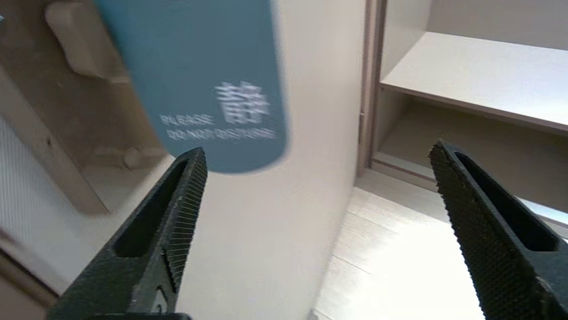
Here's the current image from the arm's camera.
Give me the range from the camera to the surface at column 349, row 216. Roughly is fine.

Close to 45 inches.

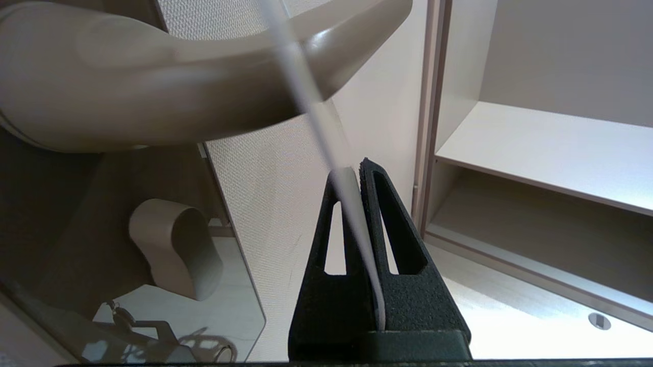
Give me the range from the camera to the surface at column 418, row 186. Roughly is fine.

Close to 41 inches.

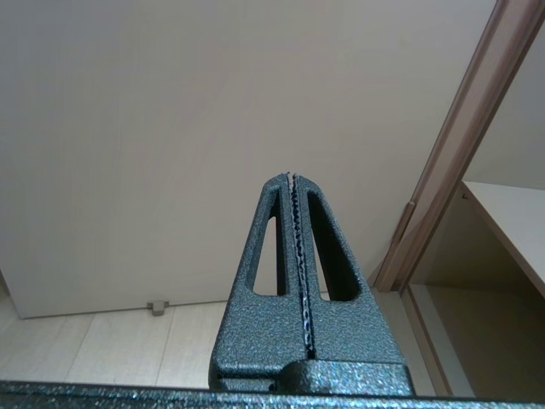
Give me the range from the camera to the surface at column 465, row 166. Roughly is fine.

Close to 29 inches.

